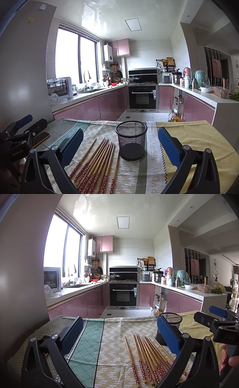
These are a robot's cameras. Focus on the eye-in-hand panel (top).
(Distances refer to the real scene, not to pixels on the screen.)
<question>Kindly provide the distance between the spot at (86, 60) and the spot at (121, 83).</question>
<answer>Roughly 3.9 feet</answer>
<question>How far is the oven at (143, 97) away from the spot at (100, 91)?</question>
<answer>Roughly 4.7 feet</answer>
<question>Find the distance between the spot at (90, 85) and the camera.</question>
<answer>Roughly 6.1 feet</answer>
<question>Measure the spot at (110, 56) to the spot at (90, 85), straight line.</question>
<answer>Roughly 4.1 feet</answer>
